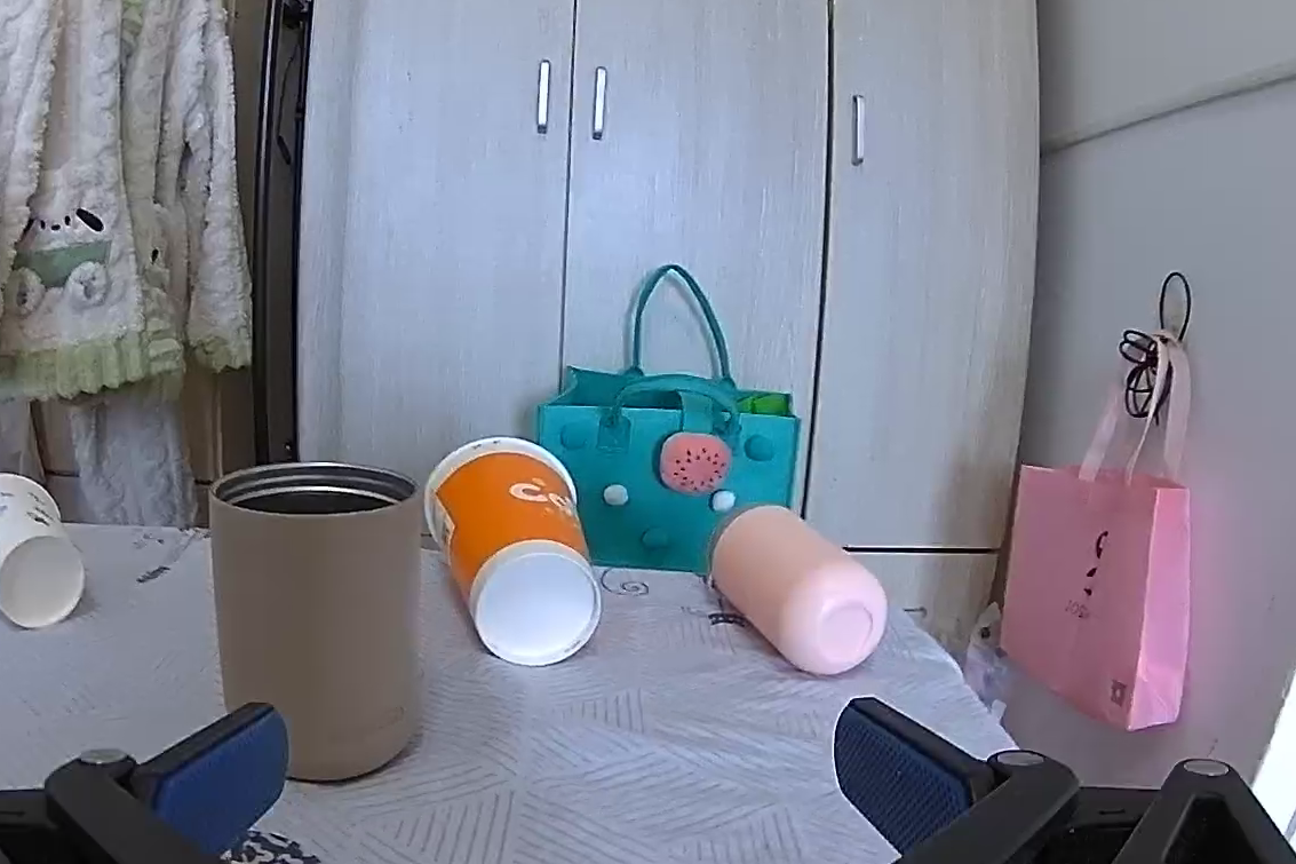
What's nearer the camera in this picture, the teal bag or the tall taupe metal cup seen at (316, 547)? The tall taupe metal cup.
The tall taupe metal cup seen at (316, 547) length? 11.5 centimetres.
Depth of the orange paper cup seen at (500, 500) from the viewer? 42.8 centimetres.
